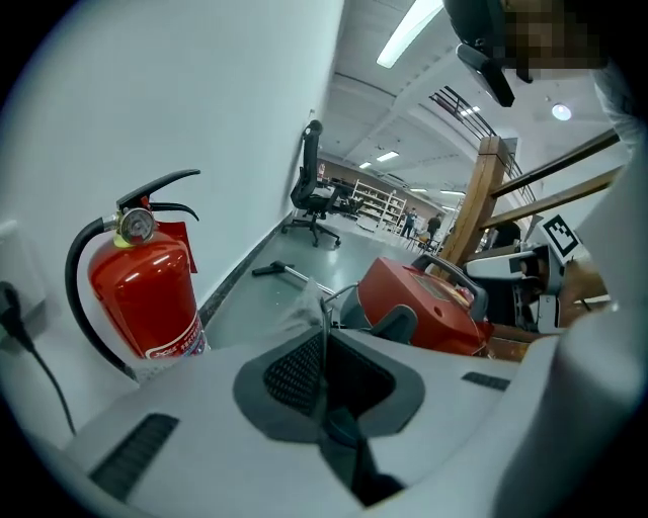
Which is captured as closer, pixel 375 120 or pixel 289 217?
pixel 289 217

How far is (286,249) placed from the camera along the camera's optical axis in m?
1.219

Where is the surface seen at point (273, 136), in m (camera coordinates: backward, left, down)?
(-0.620, 0.243, -0.594)

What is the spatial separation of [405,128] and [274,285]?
13.490 feet

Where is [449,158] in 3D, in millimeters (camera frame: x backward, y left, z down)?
(-2809, -3171, -2481)

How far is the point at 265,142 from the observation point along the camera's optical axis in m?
0.559

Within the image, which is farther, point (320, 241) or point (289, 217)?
point (289, 217)

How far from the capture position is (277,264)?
830mm

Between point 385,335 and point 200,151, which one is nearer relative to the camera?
point 385,335

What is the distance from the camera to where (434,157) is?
3184 millimetres

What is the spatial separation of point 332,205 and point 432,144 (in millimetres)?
3547

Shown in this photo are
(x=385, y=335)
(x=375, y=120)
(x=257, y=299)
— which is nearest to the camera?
(x=385, y=335)

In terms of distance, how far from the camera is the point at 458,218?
2.578 feet

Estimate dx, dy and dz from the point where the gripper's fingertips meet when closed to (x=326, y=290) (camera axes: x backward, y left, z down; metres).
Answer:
(-0.640, -0.008, 0.119)

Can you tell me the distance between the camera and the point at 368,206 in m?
4.963

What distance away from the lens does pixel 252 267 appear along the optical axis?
2.738 ft

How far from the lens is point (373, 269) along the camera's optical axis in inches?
8.91

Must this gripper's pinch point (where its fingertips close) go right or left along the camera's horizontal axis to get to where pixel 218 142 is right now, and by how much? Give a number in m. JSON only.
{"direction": "left", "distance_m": 0.268}

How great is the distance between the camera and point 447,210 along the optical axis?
4.414 m

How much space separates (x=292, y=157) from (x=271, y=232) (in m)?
0.685

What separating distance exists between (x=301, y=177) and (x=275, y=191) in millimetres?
450

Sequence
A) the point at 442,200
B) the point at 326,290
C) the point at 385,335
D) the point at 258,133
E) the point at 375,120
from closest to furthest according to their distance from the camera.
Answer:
the point at 385,335 → the point at 258,133 → the point at 326,290 → the point at 375,120 → the point at 442,200

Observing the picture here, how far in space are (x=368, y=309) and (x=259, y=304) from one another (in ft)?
1.823

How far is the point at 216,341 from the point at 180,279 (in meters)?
0.394

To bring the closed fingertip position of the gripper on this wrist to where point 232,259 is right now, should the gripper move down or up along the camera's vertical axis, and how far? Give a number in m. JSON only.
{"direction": "up", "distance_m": 0.040}

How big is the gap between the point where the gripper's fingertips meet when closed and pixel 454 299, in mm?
200

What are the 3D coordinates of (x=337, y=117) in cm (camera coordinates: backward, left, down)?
(-307.4, -36.5, -351.0)
